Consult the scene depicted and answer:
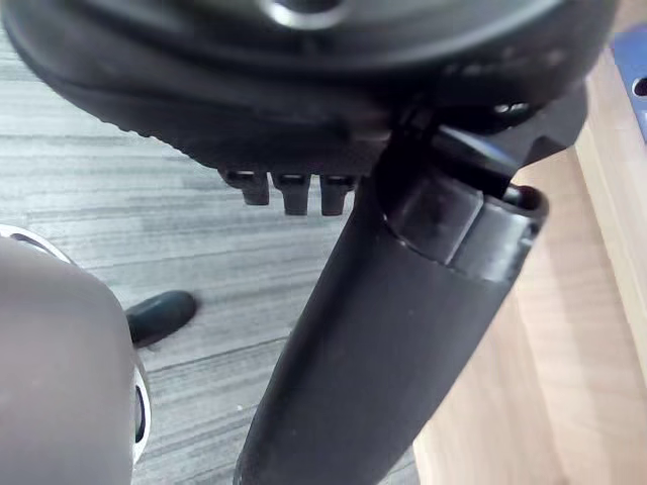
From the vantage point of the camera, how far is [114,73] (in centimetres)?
4.2

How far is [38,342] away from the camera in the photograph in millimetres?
132

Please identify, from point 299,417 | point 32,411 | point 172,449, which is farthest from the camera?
point 172,449

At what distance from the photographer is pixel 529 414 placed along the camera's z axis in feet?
2.354

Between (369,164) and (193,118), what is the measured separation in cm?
3.8

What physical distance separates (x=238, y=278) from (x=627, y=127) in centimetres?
61.9

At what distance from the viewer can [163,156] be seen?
0.584 metres

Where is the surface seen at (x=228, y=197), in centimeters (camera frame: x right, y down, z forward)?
(-21.9, -12.6, 61.7)

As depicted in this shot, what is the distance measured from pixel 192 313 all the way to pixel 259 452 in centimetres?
53.0

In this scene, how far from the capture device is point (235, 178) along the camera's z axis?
11.9cm

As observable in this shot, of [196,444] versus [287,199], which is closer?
[287,199]

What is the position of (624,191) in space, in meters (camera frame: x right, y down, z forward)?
(0.308, -0.073, 0.324)

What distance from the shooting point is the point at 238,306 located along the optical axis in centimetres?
58.4

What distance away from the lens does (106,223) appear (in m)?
0.526

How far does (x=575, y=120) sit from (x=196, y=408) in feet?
2.025

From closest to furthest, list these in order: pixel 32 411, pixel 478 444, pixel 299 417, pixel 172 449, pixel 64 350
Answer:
pixel 299 417 → pixel 32 411 → pixel 64 350 → pixel 172 449 → pixel 478 444

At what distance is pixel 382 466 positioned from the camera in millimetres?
61

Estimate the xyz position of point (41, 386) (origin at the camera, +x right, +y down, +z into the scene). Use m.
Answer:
(-0.122, 0.052, 0.124)

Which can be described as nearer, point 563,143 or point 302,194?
point 563,143

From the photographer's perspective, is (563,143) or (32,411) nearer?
(563,143)

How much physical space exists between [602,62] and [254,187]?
0.472m

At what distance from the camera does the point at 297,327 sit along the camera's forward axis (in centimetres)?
6.4

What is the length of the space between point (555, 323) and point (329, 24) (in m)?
0.834
